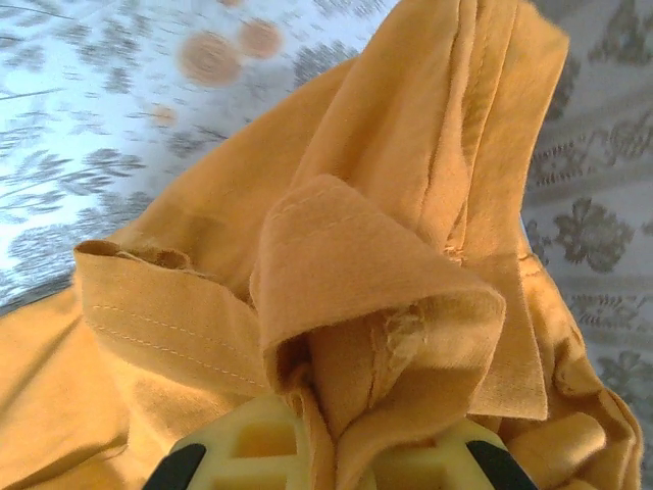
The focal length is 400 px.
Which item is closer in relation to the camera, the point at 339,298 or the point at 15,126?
the point at 339,298

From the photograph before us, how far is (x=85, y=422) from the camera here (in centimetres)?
21.6

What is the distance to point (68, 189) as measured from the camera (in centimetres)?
23.8

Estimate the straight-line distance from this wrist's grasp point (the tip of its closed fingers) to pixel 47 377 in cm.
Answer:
19.8

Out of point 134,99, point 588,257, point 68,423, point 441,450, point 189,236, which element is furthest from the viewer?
point 588,257

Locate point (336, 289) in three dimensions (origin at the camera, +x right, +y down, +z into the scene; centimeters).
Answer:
(0.1, 0.8, 6.7)

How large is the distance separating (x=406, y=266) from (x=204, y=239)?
0.14 metres

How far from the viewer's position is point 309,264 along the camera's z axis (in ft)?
0.24

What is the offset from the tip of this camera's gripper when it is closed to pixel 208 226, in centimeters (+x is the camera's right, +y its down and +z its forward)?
(-5.9, -4.5, 9.8)

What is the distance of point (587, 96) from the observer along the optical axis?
31.5 centimetres

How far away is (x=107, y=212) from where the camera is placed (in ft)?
0.80

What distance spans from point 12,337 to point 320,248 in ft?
0.73

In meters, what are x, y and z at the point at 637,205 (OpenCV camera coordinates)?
(0.238, -0.030, 0.305)

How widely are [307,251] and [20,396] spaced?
21.9 centimetres

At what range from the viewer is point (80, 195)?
240 millimetres

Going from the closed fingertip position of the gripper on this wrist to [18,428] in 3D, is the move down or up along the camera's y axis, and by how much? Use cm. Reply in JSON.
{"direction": "down", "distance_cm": 5.9}

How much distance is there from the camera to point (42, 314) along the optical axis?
0.719ft

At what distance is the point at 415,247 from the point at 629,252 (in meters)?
0.34

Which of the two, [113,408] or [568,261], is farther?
[568,261]

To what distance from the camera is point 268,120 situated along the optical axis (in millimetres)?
197

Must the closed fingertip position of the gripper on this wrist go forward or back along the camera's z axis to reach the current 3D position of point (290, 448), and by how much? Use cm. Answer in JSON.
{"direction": "back", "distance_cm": 2.2}

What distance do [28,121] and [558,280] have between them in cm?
44.7

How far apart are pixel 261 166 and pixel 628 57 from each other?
0.920ft

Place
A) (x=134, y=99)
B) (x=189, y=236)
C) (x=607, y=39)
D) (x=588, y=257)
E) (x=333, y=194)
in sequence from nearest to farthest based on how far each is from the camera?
(x=333, y=194) → (x=189, y=236) → (x=134, y=99) → (x=607, y=39) → (x=588, y=257)

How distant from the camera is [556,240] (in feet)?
1.25

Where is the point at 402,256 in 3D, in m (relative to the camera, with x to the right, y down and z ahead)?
(0.013, 0.002, 0.069)

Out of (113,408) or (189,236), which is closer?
(189,236)
